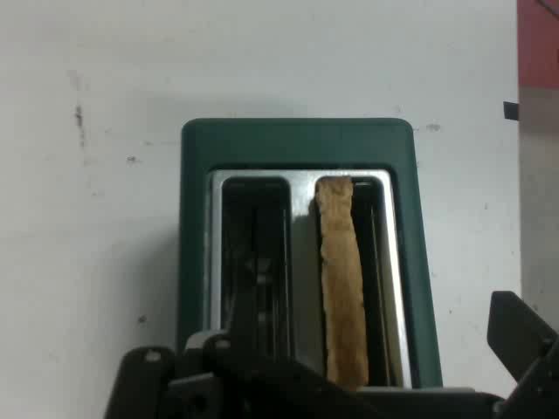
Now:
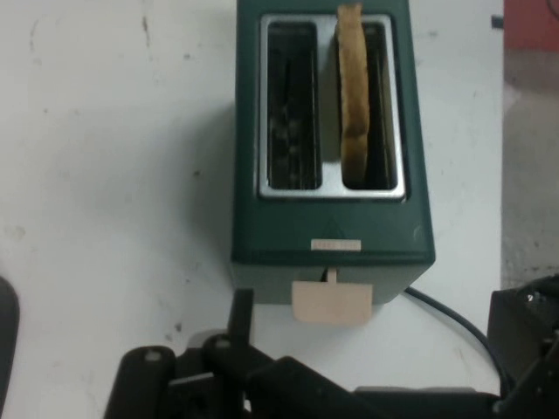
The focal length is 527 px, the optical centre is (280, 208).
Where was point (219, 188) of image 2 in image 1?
[170, 340]
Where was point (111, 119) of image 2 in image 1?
[32, 246]
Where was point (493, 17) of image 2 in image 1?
[507, 104]
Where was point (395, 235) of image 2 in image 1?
out of view
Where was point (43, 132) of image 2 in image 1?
out of view
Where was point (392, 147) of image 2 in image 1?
[399, 371]
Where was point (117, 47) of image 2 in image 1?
[43, 148]
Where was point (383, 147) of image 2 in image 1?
[385, 362]
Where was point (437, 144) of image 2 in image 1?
[443, 272]
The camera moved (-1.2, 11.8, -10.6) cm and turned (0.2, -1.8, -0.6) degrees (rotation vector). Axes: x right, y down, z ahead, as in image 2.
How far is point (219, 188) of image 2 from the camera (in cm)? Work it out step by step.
Same point in image 1: (170, 340)
Lens distortion: small
Corrected for the turn = (170, 340) rotated by (-0.2, 1.8, 0.6) degrees = (186, 340)
Disparity in y = 340 - 188 = 152 px
Pixels from centre = 340 - 208 = 132 px
Depth = (focal length * move down - pixels from centre * move ahead) / disparity = (527 * 11.8 - 132 * (-10.6)) / 152 = (6218.6 - (-1399.2)) / 152 = 7617.8 / 152 = 50.1 cm
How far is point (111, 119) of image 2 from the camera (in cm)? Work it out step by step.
Same point in image 1: (32, 246)
Lens distortion: small
Corrected for the turn = (32, 246) rotated by (-0.2, 1.8, 0.6) degrees = (51, 245)
Disparity in y = 245 - 119 = 126 px
Pixels from centre = 245 - 208 = 37 px
Depth = (focal length * move down - pixels from centre * move ahead) / disparity = (527 * 11.8 - 37 * (-10.6)) / 126 = (6218.6 - (-392.2)) / 126 = 6610.8 / 126 = 52.5 cm
